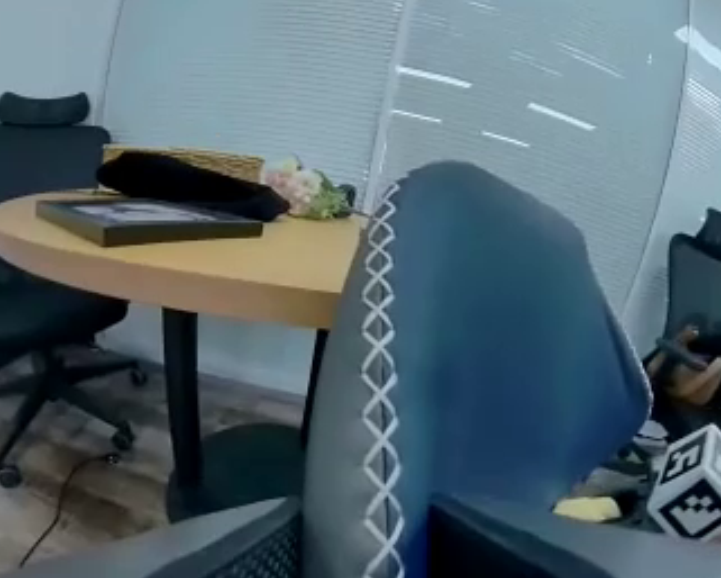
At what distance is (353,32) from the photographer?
3.187 feet

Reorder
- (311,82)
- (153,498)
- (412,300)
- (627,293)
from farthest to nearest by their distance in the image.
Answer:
1. (627,293)
2. (311,82)
3. (153,498)
4. (412,300)

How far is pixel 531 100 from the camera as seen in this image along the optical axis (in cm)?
98.8

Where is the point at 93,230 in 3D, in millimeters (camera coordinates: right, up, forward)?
(-184, 45, 200)

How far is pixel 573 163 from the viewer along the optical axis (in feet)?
3.36

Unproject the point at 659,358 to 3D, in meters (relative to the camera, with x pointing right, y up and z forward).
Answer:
(0.977, -0.199, 0.875)

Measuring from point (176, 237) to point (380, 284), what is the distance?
202 mm

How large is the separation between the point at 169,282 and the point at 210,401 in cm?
111.4

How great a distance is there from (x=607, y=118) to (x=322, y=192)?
42.97 inches

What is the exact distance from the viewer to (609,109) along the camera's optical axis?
96.9 centimetres

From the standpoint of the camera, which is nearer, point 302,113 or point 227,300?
point 227,300

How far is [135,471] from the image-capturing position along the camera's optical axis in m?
0.75

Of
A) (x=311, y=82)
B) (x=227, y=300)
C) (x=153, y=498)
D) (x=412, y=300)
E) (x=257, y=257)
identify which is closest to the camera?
(x=412, y=300)

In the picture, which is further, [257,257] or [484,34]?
[484,34]

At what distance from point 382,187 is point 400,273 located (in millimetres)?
1032

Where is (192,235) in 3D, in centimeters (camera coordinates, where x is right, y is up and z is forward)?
(-13.2, 4.5, 25.2)

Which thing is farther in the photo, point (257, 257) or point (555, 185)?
point (555, 185)

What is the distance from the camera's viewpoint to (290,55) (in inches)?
39.15

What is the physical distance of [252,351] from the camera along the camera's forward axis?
1206 millimetres

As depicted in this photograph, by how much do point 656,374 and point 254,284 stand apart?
122.5 centimetres

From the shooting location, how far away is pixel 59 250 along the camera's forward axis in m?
0.18

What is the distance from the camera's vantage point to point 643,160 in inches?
39.32

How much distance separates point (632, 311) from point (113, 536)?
71.81 inches
